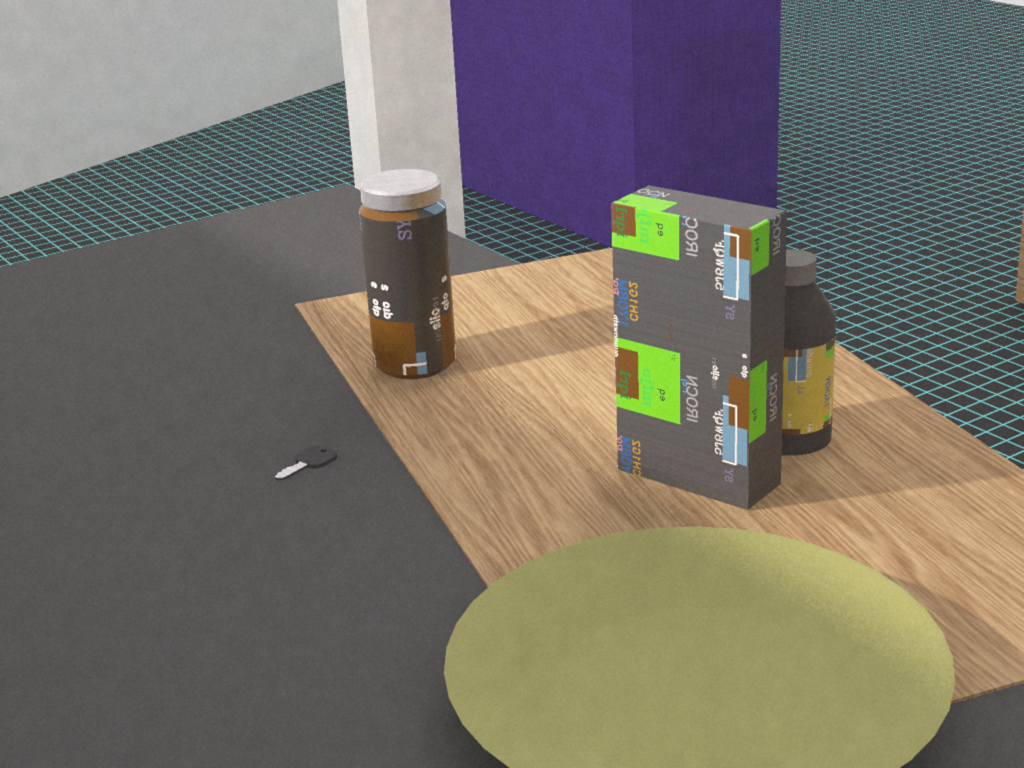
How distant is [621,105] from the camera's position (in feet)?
12.14

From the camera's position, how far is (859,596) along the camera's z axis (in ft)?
2.73

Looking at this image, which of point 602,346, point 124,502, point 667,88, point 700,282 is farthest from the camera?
point 667,88

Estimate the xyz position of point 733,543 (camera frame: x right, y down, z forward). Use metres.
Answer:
(0.122, 0.088, 0.881)

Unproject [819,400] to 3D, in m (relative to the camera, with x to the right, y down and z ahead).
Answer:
(0.194, 0.010, 1.005)

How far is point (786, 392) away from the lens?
999mm

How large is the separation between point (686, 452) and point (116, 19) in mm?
4130

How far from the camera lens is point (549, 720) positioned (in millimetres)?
768

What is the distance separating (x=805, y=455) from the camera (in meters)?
1.02

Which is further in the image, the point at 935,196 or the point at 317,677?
the point at 935,196

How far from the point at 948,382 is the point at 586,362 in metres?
2.10

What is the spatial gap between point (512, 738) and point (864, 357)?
8.551ft

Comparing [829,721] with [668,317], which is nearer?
[829,721]

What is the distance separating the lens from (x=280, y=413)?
1117 millimetres

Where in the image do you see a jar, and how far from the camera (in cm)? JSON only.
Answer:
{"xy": [407, 273], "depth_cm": 111.3}

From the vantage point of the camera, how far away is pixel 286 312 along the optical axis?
1290 millimetres

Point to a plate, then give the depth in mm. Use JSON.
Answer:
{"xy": [698, 657], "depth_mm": 813}

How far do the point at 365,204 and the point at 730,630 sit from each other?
432 millimetres

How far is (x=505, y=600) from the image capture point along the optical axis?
84.1cm
